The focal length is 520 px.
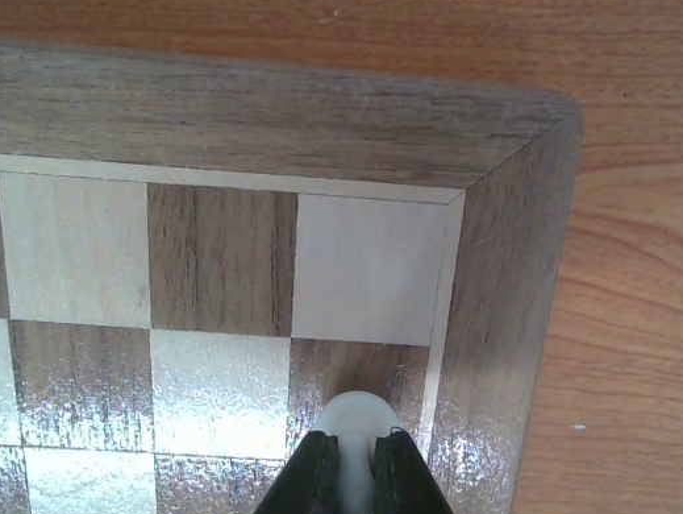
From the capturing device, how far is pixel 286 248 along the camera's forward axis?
0.105 metres

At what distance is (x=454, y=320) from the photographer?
0.109 metres

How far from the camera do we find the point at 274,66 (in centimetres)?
9.8

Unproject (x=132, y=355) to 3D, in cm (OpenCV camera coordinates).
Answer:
(-4.5, 2.1, 11.1)

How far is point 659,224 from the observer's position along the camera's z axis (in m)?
0.129

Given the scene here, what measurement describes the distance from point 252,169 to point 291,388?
48 mm

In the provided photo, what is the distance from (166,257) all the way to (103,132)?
0.026 metres

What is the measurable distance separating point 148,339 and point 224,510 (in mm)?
46

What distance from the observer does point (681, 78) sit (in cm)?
12.1

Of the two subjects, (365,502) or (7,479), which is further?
(7,479)

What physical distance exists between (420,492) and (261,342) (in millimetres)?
54

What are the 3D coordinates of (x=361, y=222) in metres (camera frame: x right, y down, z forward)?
(0.004, -0.007, 0.104)

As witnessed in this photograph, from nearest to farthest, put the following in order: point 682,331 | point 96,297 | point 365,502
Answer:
point 365,502 → point 96,297 → point 682,331

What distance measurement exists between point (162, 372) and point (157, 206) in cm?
3.6

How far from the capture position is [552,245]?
0.345ft

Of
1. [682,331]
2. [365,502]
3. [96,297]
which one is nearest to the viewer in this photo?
[365,502]

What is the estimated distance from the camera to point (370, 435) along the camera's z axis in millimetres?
97

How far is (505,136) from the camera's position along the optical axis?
0.100 metres

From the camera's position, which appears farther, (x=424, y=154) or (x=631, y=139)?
(x=631, y=139)

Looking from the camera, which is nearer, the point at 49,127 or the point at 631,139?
the point at 49,127

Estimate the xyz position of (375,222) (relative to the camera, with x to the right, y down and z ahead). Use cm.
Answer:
(0.7, -0.7, 10.4)

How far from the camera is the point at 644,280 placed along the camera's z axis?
132 millimetres

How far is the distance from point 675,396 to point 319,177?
11.9 cm
